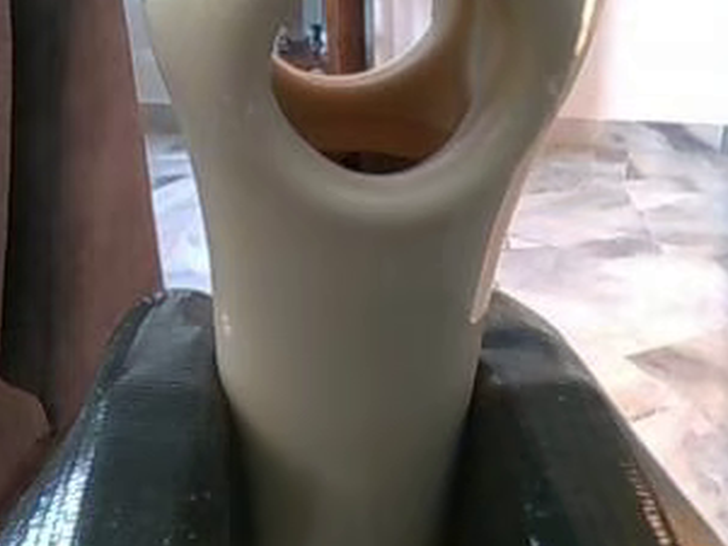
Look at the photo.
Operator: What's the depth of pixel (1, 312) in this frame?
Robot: 71.0 centimetres or so.
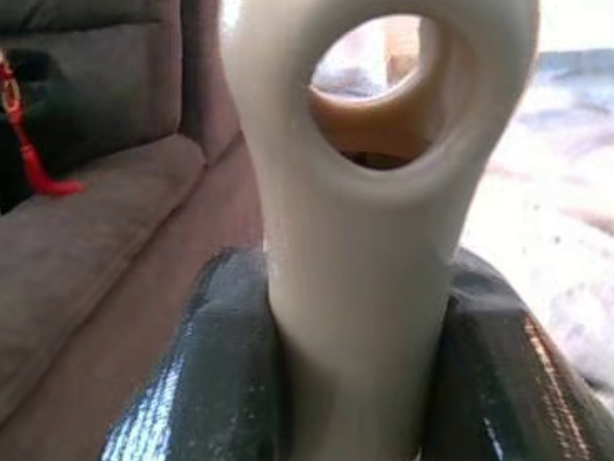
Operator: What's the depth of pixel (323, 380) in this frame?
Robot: 7.5 centimetres or so.
